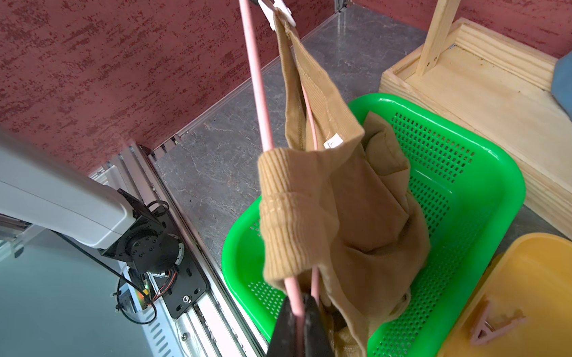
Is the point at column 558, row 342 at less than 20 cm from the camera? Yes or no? no
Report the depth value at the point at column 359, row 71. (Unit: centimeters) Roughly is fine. The depth is 55 cm.
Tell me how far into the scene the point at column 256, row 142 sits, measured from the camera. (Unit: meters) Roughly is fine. Looks like 0.52 m.
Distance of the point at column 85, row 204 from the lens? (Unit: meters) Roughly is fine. Looks like 0.24 m.
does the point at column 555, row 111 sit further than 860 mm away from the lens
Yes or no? no
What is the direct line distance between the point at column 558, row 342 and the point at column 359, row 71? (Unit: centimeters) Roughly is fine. My estimate is 55 cm.
